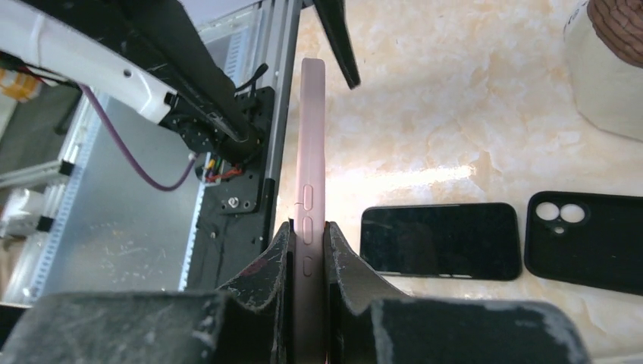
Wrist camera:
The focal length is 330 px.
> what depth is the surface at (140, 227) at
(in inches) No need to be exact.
21
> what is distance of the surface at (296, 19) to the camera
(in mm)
548
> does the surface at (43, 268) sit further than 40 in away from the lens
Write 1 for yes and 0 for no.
0
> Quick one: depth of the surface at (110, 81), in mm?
315
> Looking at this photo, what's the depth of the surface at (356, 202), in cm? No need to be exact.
38
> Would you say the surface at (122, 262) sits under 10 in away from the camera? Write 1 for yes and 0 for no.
0
